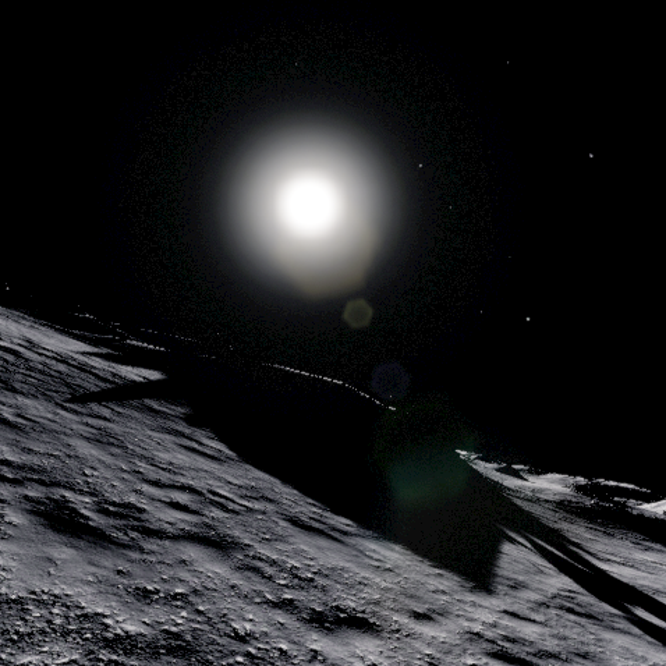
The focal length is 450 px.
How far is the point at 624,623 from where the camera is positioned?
8.58 meters

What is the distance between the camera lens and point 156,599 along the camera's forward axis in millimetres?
4474

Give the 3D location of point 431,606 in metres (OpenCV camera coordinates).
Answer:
(1.52, 4.18, 6.52)

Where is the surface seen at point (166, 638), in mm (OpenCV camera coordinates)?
(-1413, 2669, 3935)

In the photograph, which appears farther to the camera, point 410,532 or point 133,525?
point 410,532

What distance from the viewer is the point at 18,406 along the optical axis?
969 cm

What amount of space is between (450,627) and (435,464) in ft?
77.9

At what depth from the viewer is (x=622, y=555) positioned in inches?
788

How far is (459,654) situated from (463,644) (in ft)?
1.16

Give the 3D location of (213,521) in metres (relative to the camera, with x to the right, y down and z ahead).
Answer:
(-1.80, 2.97, 7.05)

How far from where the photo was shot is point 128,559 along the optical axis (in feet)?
16.7

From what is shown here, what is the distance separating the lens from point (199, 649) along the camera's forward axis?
3.92 meters

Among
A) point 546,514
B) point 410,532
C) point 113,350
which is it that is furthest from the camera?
point 113,350

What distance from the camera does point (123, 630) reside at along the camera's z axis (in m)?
3.87

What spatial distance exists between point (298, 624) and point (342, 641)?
50 centimetres

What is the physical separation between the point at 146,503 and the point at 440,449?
29.8 m

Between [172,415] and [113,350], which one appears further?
[113,350]

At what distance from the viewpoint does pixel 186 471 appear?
9.22 m

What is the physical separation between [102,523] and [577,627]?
798 centimetres

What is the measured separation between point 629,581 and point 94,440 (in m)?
16.1

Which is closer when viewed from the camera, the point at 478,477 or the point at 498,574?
the point at 498,574

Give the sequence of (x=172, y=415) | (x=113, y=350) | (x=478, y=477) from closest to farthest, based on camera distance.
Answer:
(x=172, y=415)
(x=113, y=350)
(x=478, y=477)

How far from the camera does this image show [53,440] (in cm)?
827
